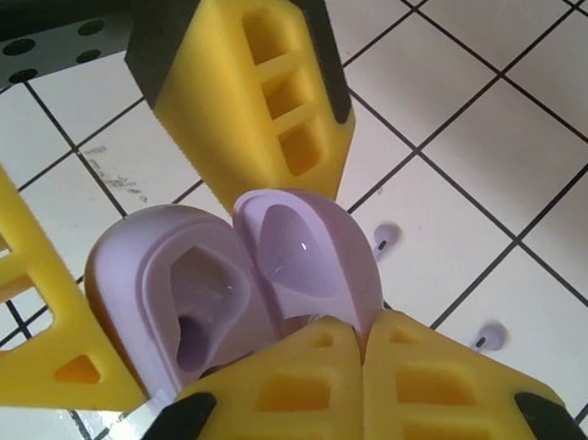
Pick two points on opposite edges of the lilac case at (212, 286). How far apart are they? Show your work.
Physical size ≈ 4.6 cm
Edges: (101, 321), (366, 239)
Size in the image = √((366 − 101)² + (321 − 239)²) = 277 px
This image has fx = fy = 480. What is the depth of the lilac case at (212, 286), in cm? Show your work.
Depth = focal length × physical size ÷ size in the image = 480 × 4.6 ÷ 277 = 8.0 cm
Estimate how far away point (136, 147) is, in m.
0.394
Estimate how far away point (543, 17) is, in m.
0.420
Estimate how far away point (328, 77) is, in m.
0.104
